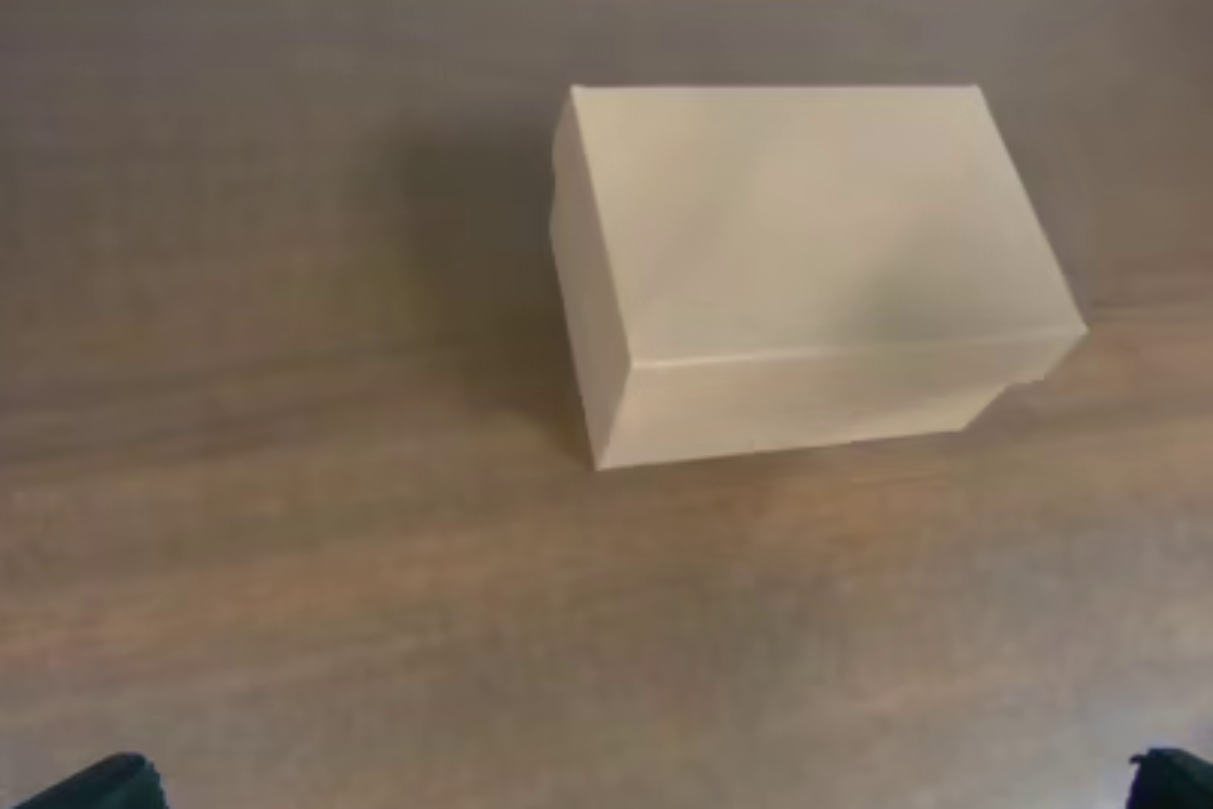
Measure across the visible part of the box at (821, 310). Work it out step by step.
Actual size ~ 15.7 cm
Endpoints: (798, 89), (835, 440)
Size in pixels = sqrt((835 - 798)**2 + (440 - 89)**2) = 353 px
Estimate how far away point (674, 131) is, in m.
0.41
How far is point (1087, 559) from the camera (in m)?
0.48
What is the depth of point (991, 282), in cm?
40.6
